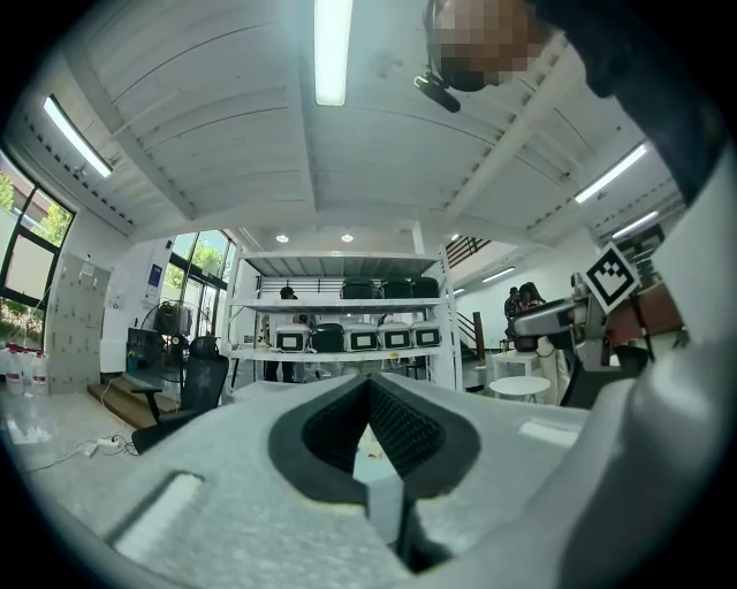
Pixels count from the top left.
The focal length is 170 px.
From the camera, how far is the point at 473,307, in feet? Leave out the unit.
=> 17.5
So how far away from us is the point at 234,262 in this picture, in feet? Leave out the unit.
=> 4.3
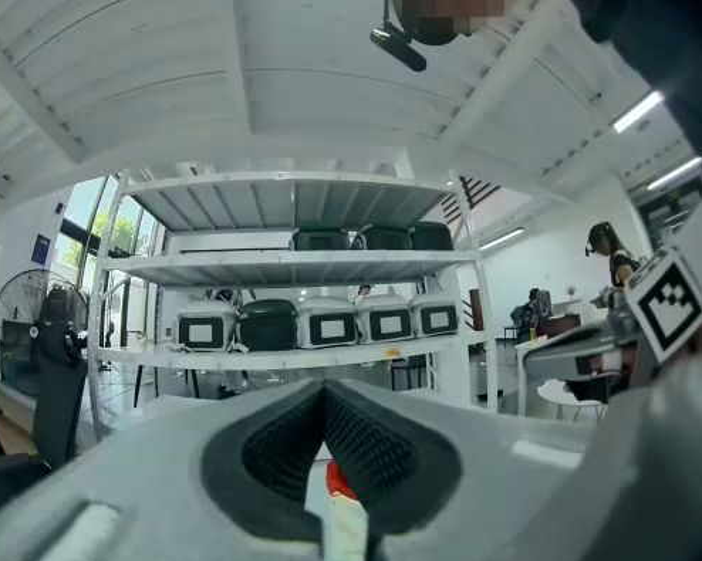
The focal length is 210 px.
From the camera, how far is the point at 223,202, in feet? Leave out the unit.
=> 3.5
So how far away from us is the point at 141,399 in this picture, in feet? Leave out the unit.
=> 5.4
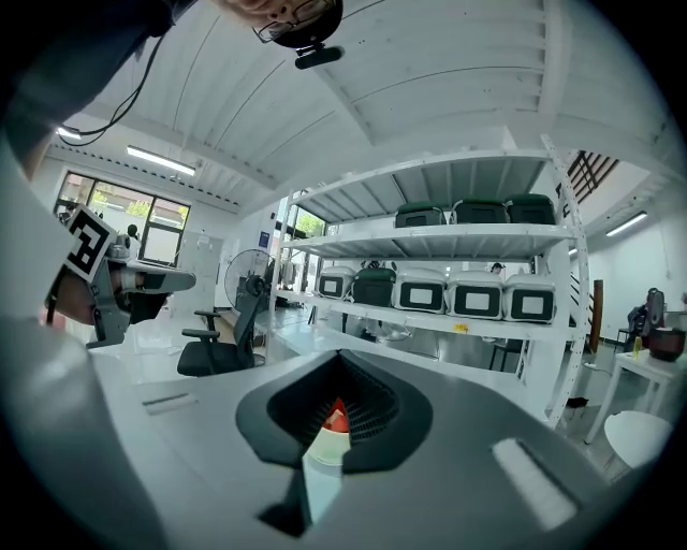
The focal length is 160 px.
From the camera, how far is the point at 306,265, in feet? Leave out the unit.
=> 20.0
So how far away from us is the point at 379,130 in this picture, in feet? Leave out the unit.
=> 4.7
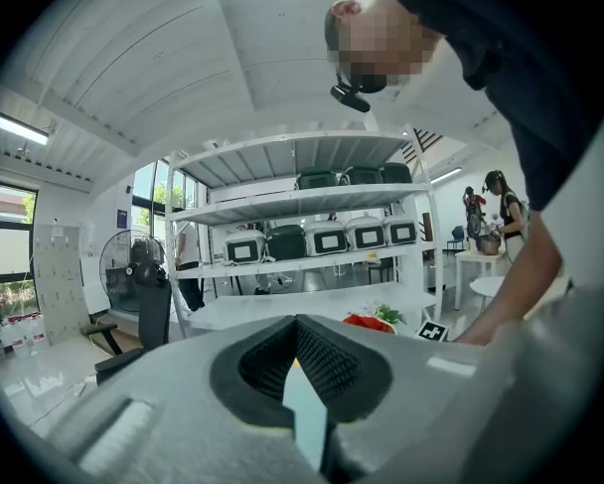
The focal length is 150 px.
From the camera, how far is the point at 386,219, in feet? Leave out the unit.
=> 3.5
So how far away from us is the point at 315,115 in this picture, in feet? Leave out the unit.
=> 4.8
